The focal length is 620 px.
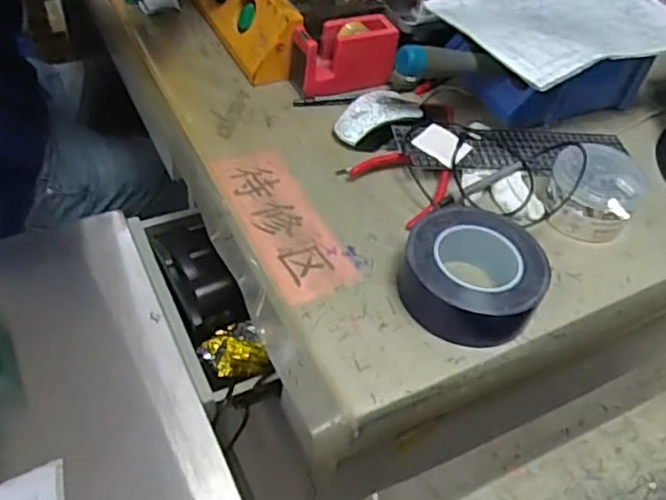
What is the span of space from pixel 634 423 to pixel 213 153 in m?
0.499

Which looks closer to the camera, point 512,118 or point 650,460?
point 650,460

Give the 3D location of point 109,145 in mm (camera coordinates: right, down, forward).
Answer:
(-358, -167, 994)

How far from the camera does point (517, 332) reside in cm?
57.8

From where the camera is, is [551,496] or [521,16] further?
[521,16]

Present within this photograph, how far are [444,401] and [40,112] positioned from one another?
783 millimetres

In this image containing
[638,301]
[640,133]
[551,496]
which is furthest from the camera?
[640,133]

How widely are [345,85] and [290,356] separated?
40.5 centimetres

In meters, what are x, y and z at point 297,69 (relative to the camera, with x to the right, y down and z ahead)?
(-0.046, -0.232, 0.799)

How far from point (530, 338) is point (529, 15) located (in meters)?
0.420

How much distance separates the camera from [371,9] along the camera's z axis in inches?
31.77

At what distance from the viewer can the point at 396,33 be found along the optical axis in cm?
79.0

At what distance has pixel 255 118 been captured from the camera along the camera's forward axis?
2.473 ft

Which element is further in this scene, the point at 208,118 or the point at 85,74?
the point at 85,74

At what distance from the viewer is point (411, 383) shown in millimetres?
528

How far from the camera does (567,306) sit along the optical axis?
60.5 cm

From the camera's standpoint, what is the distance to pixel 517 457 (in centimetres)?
50.8

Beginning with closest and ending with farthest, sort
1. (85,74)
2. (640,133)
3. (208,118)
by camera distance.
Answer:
(208,118)
(640,133)
(85,74)

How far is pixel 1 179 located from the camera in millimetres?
921

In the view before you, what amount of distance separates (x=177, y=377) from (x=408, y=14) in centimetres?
54.0

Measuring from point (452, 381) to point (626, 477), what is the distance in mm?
156

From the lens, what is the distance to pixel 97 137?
1.003m

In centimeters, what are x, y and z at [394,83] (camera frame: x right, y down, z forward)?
(8.2, -22.2, 82.9)
